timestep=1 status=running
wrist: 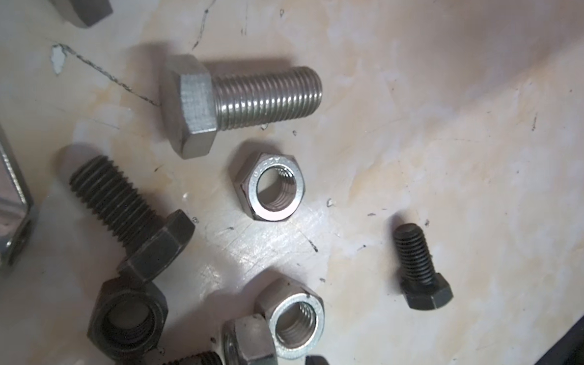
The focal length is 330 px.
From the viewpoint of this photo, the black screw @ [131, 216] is 0.083 meters away.
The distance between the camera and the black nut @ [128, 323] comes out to 0.092 meters.
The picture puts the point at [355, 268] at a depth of 0.143 meters.
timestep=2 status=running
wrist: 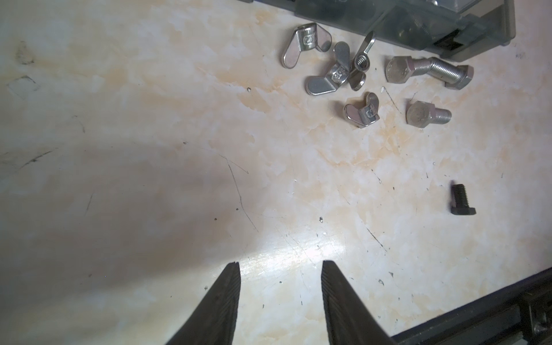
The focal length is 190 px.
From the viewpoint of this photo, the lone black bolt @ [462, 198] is 0.218 meters away.
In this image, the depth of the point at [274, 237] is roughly 0.162 meters.
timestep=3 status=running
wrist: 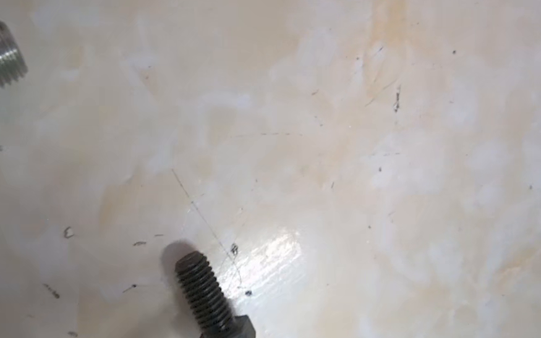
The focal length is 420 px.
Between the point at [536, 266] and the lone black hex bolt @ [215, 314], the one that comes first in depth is the lone black hex bolt @ [215, 314].
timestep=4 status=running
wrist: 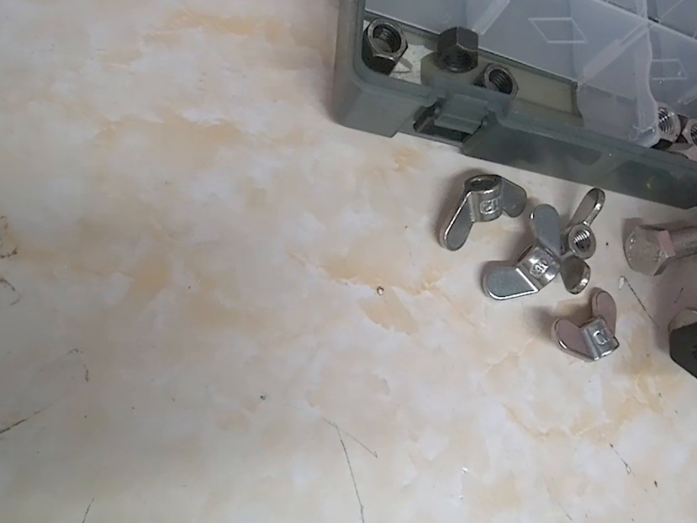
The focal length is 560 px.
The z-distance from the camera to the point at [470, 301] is 0.265 meters.
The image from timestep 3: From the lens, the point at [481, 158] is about 0.190 meters away.
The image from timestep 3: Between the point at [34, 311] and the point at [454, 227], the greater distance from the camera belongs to the point at [454, 227].
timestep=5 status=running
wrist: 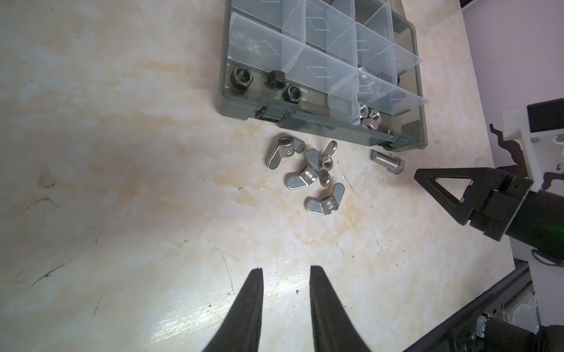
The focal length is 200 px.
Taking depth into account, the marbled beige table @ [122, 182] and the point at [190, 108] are 0.085 meters apart.
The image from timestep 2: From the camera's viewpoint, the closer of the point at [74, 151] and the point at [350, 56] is the point at [74, 151].
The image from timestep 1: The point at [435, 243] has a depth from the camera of 0.165 meters.
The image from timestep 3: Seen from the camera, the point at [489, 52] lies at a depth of 0.191 meters.
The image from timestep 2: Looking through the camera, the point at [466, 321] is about 0.220 meters away.
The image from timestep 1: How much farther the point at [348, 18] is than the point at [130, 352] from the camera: 0.039 meters.
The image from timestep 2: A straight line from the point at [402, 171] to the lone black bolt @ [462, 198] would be 0.081 meters long.
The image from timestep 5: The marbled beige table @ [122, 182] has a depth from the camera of 0.161 meters.
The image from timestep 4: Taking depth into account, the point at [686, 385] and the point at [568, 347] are 0.098 meters apart.
